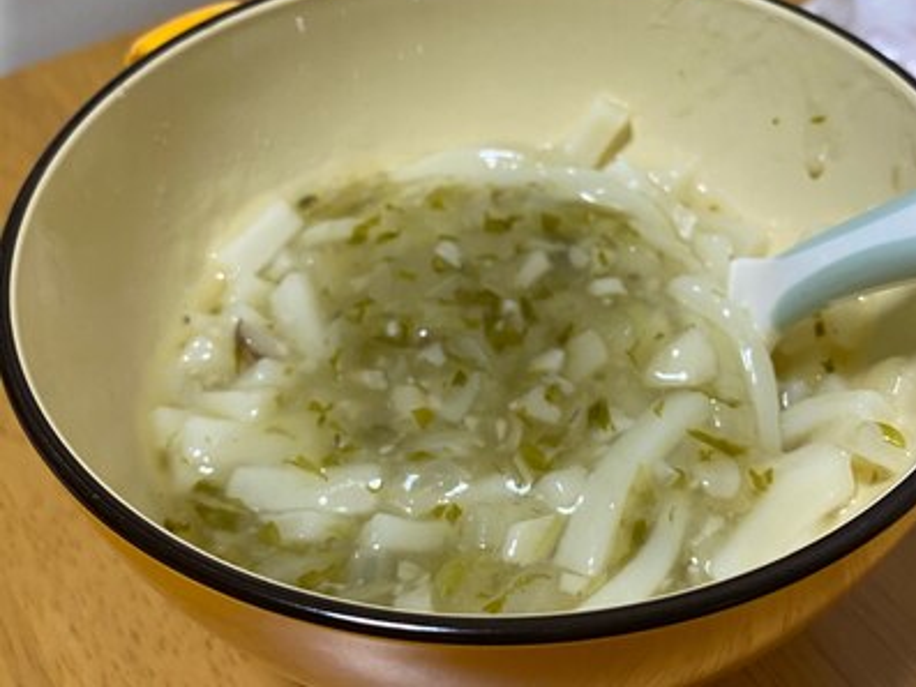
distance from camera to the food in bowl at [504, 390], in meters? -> around 0.237m
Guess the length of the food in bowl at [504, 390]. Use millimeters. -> around 82mm
